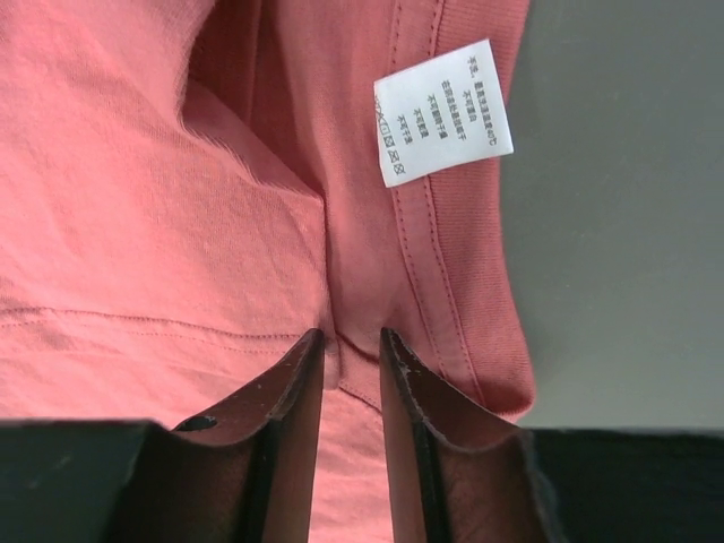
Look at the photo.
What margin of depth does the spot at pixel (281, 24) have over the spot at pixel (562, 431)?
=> About 7 centimetres.
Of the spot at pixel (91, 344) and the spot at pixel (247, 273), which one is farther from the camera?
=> The spot at pixel (91, 344).
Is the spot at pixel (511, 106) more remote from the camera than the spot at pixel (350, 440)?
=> No.
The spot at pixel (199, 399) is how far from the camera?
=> About 18 centimetres.
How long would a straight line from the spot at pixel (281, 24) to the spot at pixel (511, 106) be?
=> About 6 centimetres.
